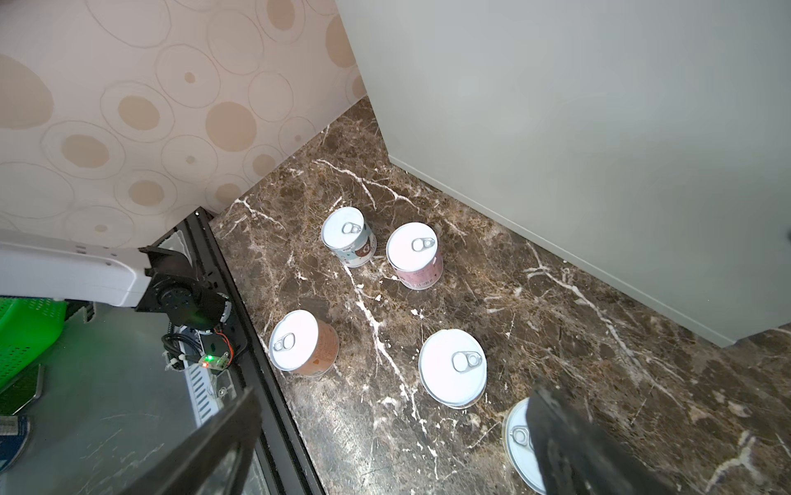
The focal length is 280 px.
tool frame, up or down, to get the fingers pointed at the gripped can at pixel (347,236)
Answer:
down
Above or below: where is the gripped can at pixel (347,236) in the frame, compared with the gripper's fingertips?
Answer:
above
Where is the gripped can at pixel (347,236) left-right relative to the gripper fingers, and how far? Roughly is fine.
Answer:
left: 7 centimetres
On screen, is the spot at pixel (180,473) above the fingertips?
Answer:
no
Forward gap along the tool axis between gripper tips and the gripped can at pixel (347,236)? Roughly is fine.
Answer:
approximately 33 centimetres
